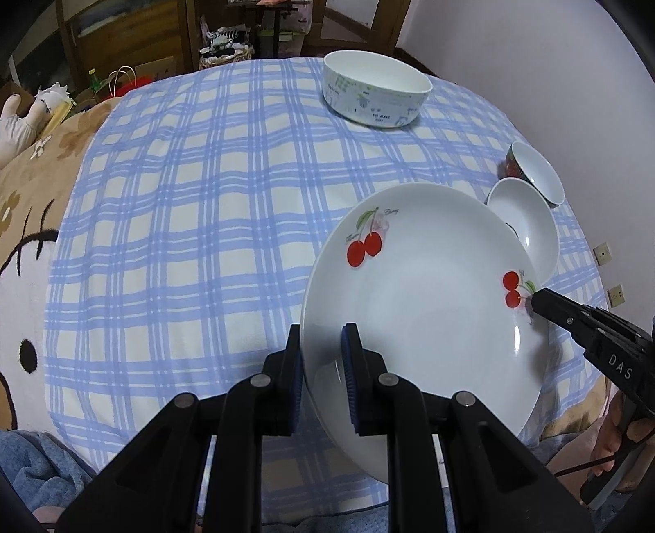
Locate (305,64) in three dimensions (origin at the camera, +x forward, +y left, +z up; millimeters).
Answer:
(337, 34, 353)

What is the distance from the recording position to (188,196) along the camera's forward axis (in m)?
0.211

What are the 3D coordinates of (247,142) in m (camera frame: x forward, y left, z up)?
(0.247, 0.085, 0.137)

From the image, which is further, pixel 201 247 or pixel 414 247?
pixel 201 247

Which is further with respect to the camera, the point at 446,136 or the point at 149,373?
the point at 446,136

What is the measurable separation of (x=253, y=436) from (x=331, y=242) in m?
0.094

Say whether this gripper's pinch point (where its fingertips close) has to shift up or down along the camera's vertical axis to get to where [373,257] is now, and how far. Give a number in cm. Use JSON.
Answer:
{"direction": "up", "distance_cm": 4.0}

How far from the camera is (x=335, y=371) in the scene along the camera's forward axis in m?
0.114

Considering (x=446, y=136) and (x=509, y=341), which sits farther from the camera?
(x=446, y=136)

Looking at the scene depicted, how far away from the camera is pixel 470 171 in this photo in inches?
10.74

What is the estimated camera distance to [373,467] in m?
0.089

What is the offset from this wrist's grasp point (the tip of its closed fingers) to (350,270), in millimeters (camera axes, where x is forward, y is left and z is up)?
(6, -14, 33)

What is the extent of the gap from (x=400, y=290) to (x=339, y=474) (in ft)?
0.489

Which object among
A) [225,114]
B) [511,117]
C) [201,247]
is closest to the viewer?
[201,247]

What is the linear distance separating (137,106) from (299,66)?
0.933 ft

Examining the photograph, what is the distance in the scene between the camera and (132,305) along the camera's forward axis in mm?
165

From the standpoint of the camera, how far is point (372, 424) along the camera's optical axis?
66mm

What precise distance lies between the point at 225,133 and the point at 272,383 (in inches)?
11.04

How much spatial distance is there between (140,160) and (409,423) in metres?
0.338

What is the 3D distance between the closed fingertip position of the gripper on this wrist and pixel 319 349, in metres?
0.019

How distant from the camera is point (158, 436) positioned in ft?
0.157

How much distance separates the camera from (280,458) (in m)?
0.144

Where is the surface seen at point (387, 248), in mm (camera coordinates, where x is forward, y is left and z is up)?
(151, -39, 11)

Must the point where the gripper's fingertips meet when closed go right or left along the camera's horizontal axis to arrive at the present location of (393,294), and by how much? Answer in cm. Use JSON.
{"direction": "right", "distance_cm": 4.2}

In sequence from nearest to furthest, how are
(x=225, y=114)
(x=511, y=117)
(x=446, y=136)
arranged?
(x=225, y=114) → (x=446, y=136) → (x=511, y=117)

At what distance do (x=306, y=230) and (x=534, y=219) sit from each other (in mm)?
262

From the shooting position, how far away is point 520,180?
198 millimetres
